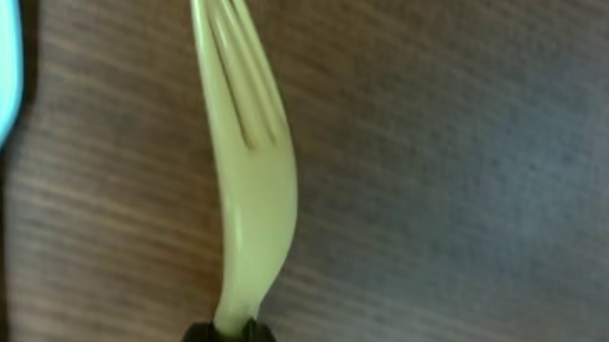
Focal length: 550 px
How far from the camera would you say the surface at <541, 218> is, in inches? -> 4.6 in
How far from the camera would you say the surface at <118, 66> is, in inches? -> 3.3 in
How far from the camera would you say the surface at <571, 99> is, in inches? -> 4.2 in
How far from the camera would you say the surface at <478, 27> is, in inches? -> 3.8 in
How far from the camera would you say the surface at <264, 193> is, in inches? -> 3.8 in
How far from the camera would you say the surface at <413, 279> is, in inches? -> 4.5 in
